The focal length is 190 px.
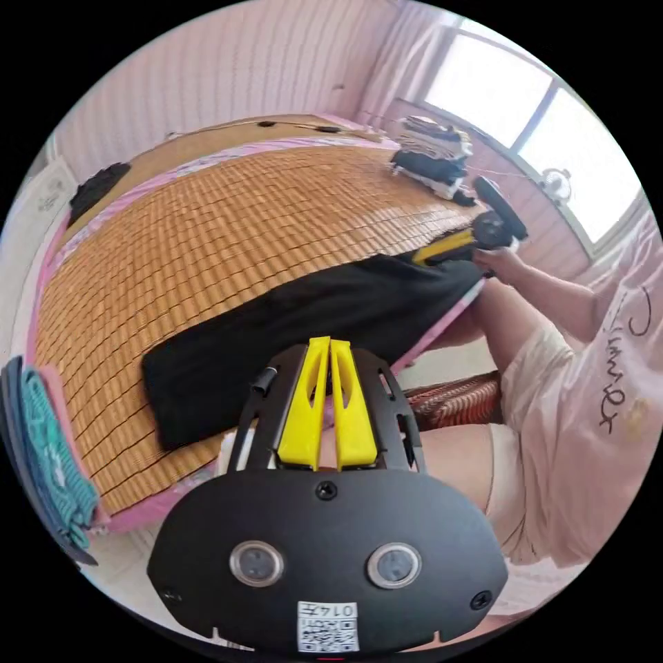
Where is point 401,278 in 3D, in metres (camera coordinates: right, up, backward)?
(0.150, 0.131, -0.404)

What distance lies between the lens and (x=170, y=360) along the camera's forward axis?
0.837ft

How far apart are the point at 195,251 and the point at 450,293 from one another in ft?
2.024

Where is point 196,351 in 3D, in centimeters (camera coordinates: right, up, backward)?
(-22.4, -2.2, -27.1)

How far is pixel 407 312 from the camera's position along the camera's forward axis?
377 mm

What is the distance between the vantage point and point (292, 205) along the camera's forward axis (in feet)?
1.516

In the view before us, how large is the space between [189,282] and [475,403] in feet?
2.190

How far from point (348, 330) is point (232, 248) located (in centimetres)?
30.9

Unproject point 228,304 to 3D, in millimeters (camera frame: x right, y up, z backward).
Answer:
(-190, 61, -319)

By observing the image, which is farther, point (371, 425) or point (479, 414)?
point (479, 414)

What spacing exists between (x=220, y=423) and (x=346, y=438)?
26.7cm

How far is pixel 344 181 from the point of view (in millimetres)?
558

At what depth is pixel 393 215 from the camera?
0.520 m

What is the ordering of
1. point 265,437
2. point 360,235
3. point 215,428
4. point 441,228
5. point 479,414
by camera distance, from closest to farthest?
point 265,437 → point 215,428 → point 479,414 → point 360,235 → point 441,228

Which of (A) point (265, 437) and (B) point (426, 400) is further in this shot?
(B) point (426, 400)

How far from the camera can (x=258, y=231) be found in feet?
1.309

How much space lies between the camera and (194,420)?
23.4 cm

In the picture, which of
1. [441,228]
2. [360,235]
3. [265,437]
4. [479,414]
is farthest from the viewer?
[441,228]

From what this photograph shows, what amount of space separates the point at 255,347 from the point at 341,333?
0.469ft

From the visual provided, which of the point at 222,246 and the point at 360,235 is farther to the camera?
the point at 360,235

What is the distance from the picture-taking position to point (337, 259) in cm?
40.6

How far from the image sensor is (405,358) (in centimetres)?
37.1

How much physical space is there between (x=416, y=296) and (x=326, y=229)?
0.886ft
